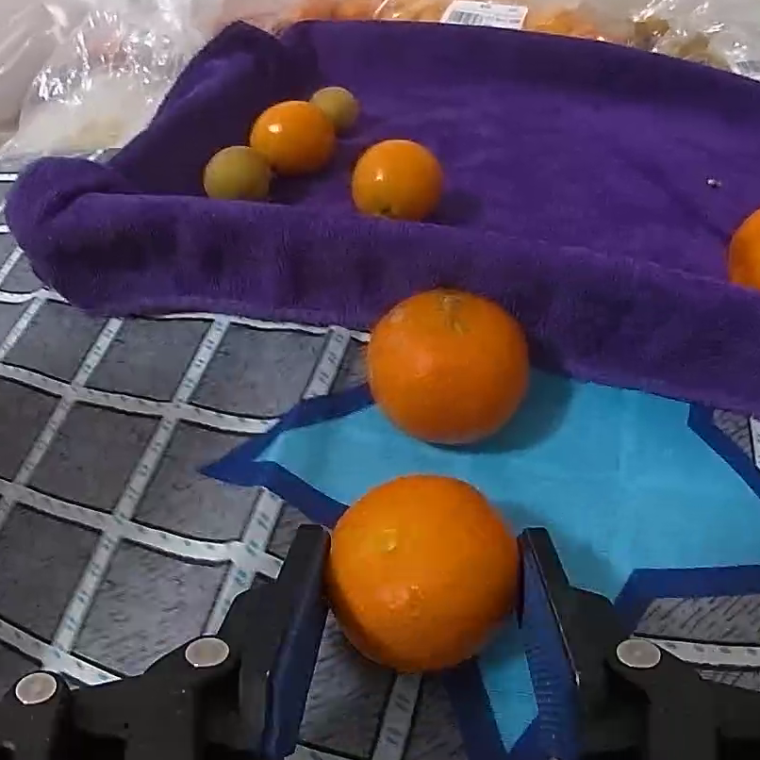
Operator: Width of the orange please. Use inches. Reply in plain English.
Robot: roughly 1.4 in
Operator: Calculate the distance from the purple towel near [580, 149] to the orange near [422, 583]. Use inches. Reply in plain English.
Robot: The distance is about 8.4 in.
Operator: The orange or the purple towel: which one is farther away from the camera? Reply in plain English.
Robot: It would be the purple towel.
